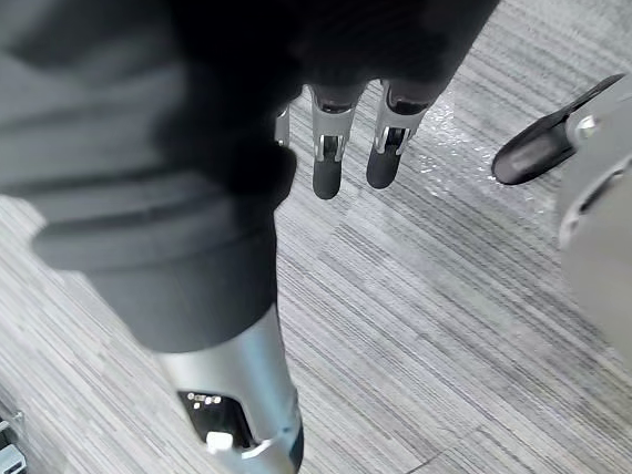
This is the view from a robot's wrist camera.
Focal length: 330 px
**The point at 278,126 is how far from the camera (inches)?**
5.0 in

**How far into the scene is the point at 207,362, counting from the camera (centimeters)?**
7.6 cm

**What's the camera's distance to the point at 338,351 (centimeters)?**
71.8 cm

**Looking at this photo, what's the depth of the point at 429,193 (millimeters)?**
593 mm

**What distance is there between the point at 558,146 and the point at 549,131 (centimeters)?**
2.5 cm

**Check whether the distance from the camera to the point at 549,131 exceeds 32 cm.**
Yes

